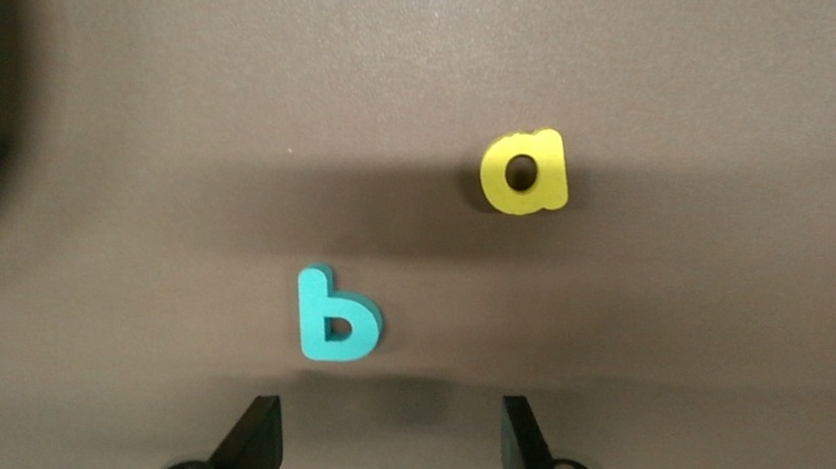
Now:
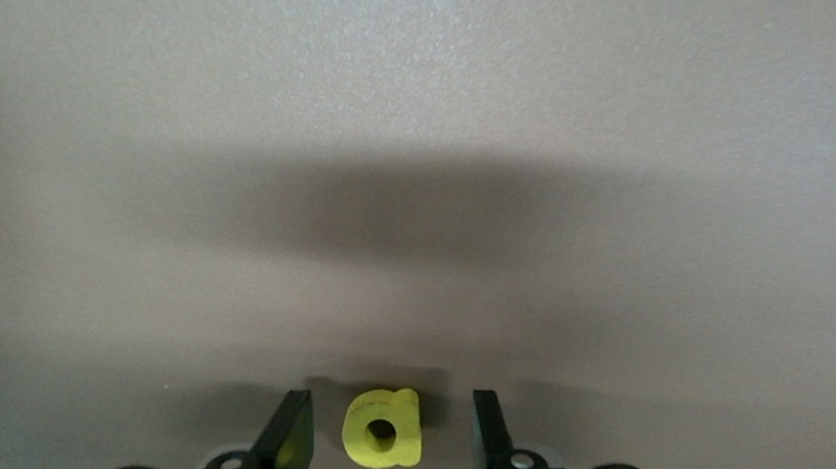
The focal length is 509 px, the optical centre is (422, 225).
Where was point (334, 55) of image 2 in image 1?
out of view
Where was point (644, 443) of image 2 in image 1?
[818, 172]
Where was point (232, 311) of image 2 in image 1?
[352, 55]
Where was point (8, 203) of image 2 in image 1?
out of view
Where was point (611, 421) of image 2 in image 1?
[778, 148]
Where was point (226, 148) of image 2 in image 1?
out of view
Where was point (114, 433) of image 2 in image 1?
[240, 210]
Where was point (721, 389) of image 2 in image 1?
out of view
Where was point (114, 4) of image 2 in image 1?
out of view
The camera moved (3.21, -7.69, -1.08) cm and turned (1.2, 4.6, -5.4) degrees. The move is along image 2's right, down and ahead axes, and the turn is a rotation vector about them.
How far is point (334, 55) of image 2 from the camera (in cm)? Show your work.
In image 1: out of view, so can't triangulate
Depth by eye ≈ 14.5 cm
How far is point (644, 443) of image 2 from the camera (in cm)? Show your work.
In image 1: (818, 172)
Lens distortion: small
Without the rotation = (818, 172) rotated by (-1.2, -4.6, 5.4) degrees = (758, 219)
Shift in y = 219 - 443 = -224 px
Pixels from centre = 219 - 225 = -6 px
Depth = (focal length * move down - pixels from centre * move ahead) / shift = (509 * (-7.69) - (-6) * (-1.08)) / (-224) = (-3914.21 - 6.48) / (-224) = -3920.69 / (-224) = 17.5 cm
